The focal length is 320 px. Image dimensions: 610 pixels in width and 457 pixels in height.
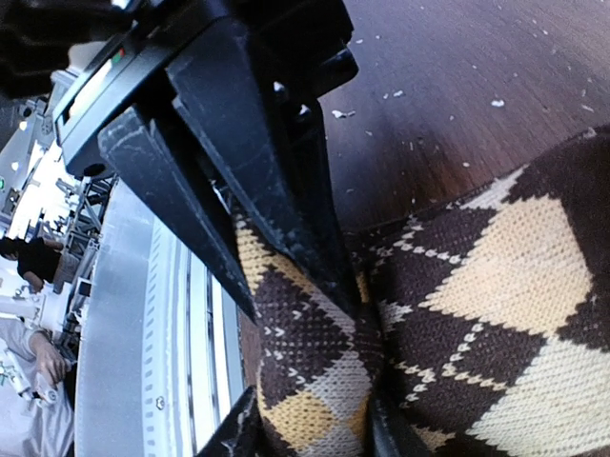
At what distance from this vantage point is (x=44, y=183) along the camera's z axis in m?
2.696

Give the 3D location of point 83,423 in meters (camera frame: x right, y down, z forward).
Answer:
(-0.365, 0.318, 0.366)

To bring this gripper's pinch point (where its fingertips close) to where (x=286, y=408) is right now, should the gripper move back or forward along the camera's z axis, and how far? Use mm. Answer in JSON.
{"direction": "back", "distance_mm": 27}

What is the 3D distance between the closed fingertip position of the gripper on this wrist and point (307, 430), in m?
0.031

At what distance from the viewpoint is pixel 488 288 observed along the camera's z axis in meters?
0.068

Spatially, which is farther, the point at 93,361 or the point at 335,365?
the point at 93,361

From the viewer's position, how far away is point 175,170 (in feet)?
0.240

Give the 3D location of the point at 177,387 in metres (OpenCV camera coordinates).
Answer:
(-0.086, 0.105, 0.182)

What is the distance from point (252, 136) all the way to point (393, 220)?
6.8 centimetres

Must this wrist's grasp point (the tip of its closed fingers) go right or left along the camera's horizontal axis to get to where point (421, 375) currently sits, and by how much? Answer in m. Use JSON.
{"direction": "right", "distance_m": 0.027}

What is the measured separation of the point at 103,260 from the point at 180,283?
0.414 m

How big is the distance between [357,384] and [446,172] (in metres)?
0.077

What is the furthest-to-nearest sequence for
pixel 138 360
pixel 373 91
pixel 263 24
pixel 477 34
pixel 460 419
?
pixel 138 360, pixel 373 91, pixel 477 34, pixel 263 24, pixel 460 419

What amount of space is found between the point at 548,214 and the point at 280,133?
65 millimetres

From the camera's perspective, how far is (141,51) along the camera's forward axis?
0.223 feet

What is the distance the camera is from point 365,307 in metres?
0.082

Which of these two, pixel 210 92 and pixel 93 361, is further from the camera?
pixel 93 361

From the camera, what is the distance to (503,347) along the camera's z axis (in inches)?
2.44

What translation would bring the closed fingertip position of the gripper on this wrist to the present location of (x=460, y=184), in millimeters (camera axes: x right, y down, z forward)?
(50, -69, 9)

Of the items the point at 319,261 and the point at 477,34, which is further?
the point at 477,34

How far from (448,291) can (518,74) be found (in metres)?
0.087

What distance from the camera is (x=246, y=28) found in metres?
0.064

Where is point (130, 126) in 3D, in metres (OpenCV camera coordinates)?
(-0.045, -0.025, 0.070)

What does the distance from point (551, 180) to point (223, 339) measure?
16.5 centimetres

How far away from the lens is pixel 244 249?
77 millimetres

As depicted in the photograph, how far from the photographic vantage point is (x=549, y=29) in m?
0.087

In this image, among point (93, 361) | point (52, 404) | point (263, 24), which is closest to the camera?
point (263, 24)
